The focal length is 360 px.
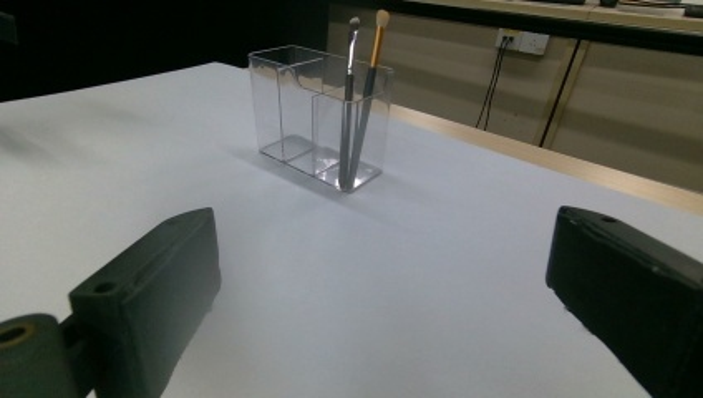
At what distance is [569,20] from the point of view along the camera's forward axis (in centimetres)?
90.3

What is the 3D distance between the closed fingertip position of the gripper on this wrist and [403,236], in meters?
0.170

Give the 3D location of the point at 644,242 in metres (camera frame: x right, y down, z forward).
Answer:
(0.056, 0.008, 0.067)

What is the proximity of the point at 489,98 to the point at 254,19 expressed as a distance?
41.07 inches

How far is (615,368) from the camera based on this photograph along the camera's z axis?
19.2 cm

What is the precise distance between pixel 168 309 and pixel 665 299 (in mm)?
86

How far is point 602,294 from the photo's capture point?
72 mm

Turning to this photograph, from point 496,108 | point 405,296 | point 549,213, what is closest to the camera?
point 405,296

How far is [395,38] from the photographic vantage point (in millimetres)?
1581

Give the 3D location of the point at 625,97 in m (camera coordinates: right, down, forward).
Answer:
(0.934, -0.346, 1.207)

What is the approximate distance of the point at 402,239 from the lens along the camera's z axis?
0.275 metres

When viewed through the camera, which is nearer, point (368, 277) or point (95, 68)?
point (368, 277)

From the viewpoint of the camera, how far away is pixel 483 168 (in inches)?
14.73

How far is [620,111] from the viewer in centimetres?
123.3

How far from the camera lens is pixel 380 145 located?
0.333 metres

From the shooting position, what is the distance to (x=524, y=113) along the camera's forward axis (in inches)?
55.50

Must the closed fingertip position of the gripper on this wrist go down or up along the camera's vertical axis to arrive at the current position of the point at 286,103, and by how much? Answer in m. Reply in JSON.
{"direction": "up", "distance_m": 0.094}

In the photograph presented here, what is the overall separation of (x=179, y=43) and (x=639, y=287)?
5.123 feet

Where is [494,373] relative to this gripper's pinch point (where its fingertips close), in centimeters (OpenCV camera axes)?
(6.7, 8.3, 7.4)

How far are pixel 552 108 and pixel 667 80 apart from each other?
0.324m

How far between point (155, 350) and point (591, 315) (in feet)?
0.284

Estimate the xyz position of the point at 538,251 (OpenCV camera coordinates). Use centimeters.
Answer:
(14.1, 3.9, 26.9)

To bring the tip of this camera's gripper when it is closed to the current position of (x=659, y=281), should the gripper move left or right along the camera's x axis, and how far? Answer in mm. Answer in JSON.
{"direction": "right", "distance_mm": 44}

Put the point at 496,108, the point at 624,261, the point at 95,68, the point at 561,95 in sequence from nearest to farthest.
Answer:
the point at 624,261, the point at 95,68, the point at 561,95, the point at 496,108

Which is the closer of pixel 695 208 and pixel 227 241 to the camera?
pixel 227 241

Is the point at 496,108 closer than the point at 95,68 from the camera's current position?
No

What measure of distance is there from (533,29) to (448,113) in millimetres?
644
